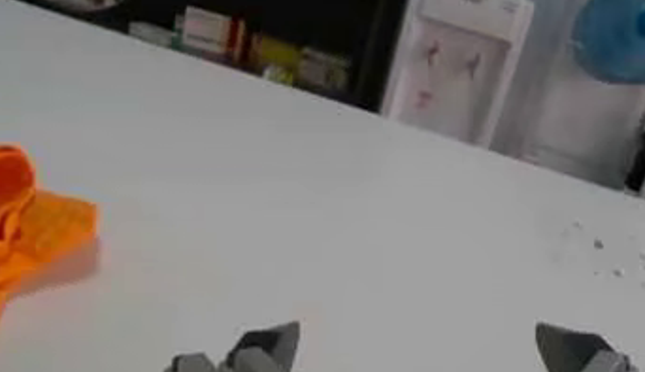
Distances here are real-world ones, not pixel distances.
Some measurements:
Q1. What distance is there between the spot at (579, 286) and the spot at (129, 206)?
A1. Best guess: 30.1 centimetres.

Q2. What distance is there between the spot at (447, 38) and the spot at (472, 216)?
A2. Best guess: 109.3 centimetres.

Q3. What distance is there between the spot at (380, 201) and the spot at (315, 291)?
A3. Best guess: 13.7 centimetres.

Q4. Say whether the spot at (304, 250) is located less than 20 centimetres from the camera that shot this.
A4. No.

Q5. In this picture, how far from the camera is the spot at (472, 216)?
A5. I'd estimate 48.2 centimetres.

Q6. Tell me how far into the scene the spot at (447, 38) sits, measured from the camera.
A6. 149.0 centimetres or so.

